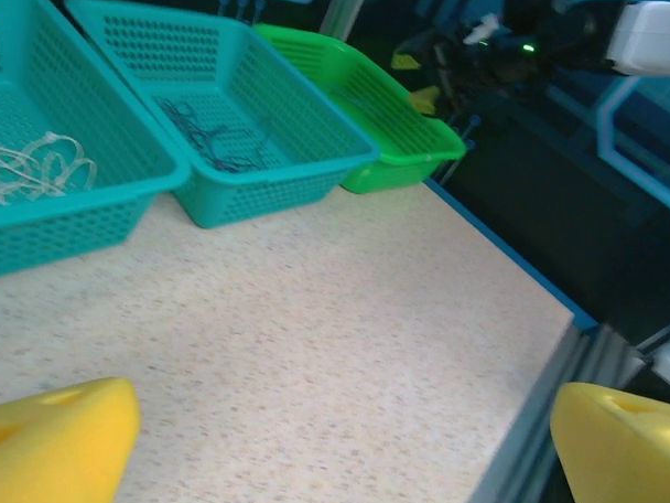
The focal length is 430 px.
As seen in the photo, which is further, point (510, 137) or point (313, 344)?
point (510, 137)

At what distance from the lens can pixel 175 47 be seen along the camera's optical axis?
0.613m

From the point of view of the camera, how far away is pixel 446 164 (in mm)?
805

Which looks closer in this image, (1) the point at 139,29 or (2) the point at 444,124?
(1) the point at 139,29

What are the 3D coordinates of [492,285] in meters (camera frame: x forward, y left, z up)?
(0.640, -0.235, -0.050)

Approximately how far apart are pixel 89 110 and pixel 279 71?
0.281 meters

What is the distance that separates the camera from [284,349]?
41.2cm

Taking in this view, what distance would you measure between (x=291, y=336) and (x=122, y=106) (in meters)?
0.273

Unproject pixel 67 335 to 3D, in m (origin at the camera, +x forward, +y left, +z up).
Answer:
(0.337, 0.210, -0.066)

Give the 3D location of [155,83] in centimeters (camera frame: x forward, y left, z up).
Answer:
(61.7, 26.0, 24.4)

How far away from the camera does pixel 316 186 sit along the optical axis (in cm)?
53.1

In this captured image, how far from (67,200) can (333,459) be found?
11.16 inches

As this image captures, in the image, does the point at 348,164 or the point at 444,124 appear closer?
the point at 348,164

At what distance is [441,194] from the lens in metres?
0.794

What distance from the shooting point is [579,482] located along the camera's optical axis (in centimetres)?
8.5

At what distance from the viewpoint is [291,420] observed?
1.197 feet

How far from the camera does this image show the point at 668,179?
0.597 m

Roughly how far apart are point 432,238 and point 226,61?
42.8 centimetres

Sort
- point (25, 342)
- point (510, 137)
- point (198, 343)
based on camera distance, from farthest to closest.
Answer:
point (510, 137), point (198, 343), point (25, 342)

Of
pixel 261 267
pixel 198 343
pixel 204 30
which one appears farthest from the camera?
pixel 204 30

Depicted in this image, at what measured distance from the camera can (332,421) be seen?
37.9 cm

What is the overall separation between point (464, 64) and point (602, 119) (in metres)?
0.264

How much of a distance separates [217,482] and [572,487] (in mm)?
285
